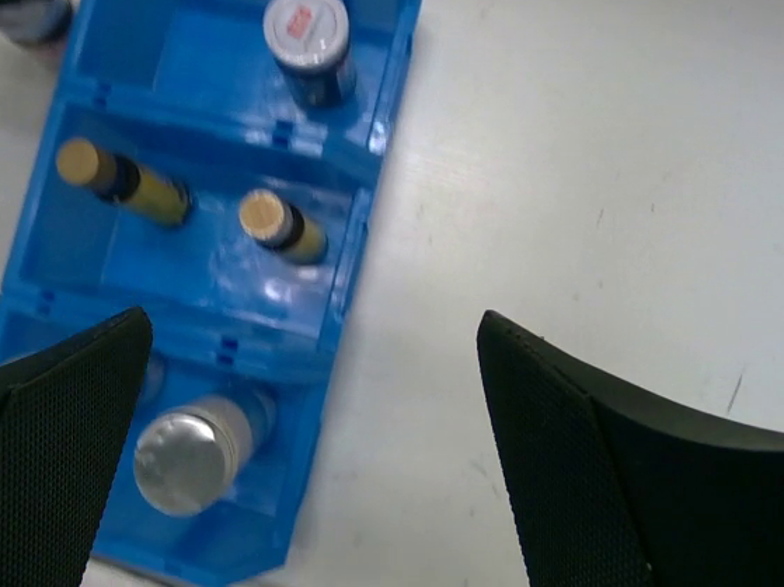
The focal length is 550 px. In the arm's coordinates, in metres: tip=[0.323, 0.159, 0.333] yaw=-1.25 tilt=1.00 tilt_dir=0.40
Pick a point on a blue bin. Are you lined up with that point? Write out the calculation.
Blue bin: at (171, 81)
Where the gripper would land if lowered vertically: (371, 317)
Gap right in the picture ≈ -0.181 m
Gap up in the picture ≈ 0.212 m
Picture right, in the arm's axes = (cos(yaw), sin(yaw)) = (cos(-1.25), sin(-1.25)) = (0.315, -0.949)
Picture up, in the arm's axes = (-sin(yaw), cos(yaw)) = (0.949, 0.315)
Move = gap right × picture right + gap up × picture up = -0.181 × (0.315, -0.949) + 0.212 × (0.949, 0.315) = (0.144, 0.239) m
Target = tip + move = (0.323, 0.159) + (0.144, 0.239) = (0.467, 0.398) m
Length of the move = √(0.144² + 0.239²) = 0.279 m
Lined up (within 0.02 m)? 0.279 ≥ 0.02, so no
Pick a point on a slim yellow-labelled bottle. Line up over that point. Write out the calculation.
Slim yellow-labelled bottle: at (121, 181)
Where the gripper would land if lowered vertically: (371, 317)
Gap right in the picture ≈ -0.162 m
Gap up in the picture ≈ 0.091 m
Picture right, in the arm's axes = (cos(yaw), sin(yaw)) = (cos(-1.25), sin(-1.25)) = (0.315, -0.949)
Picture up, in the arm's axes = (-sin(yaw), cos(yaw)) = (0.949, 0.315)
Move = gap right × picture right + gap up × picture up = -0.162 × (0.315, -0.949) + 0.091 × (0.949, 0.315) = (0.035, 0.182) m
Target = tip + move = (0.323, 0.159) + (0.035, 0.182) = (0.358, 0.341) m
Length of the move = √(0.035² + 0.182²) = 0.185 m
Lined up already (within 0.02 m)? 0.185 ≥ 0.02, so no
